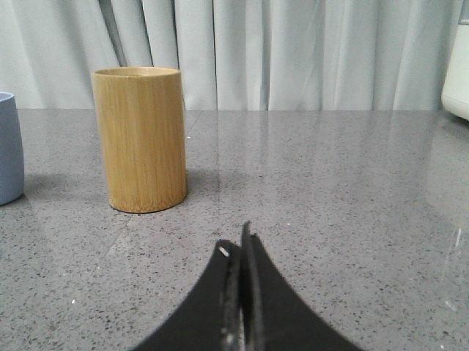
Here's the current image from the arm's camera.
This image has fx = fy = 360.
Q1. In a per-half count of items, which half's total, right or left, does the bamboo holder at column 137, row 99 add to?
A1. Left

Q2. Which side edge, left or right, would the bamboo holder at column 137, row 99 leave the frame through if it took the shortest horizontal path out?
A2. Left

